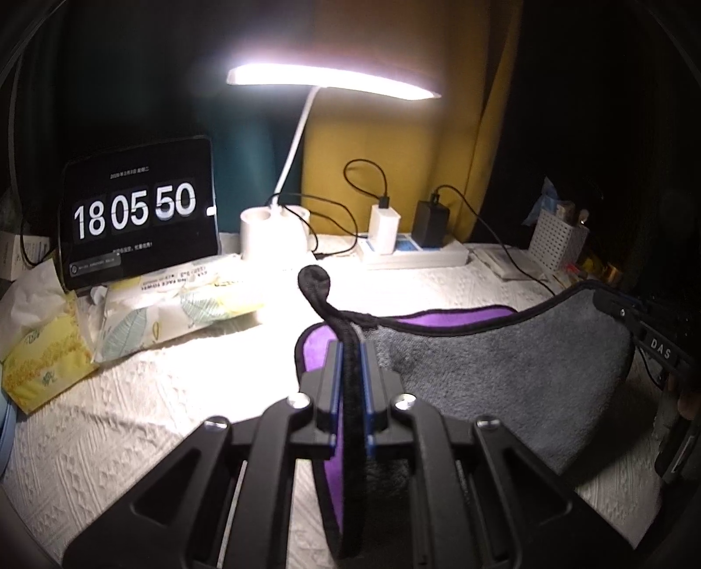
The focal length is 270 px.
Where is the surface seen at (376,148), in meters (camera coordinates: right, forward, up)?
(0.040, 0.351, 0.194)

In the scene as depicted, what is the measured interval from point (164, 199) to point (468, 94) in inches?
17.75

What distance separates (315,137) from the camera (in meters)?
0.335

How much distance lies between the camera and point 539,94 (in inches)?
13.11

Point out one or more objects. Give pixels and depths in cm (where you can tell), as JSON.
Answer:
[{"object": "towel", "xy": [504, 372]}, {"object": "tablet clock", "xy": [140, 219], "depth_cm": 26.2}, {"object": "lit desk lamp", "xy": [276, 232], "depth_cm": 32.1}]

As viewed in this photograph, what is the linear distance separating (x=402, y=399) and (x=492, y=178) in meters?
0.490

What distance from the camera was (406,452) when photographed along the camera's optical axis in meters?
0.066

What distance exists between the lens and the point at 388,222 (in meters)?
0.344

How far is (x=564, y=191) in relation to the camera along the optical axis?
0.438m

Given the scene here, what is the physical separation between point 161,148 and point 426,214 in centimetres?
39.1

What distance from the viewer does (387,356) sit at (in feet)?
0.424

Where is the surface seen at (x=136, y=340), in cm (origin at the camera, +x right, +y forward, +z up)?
(-19.2, 18.2, -5.2)

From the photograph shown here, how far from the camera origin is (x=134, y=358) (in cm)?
18.8

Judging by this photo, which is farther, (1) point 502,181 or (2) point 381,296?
(1) point 502,181

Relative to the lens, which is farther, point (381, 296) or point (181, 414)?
point (381, 296)

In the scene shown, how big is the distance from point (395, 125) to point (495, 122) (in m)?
0.164

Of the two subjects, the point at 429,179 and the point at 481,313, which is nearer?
the point at 481,313

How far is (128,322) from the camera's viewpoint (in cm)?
17.4
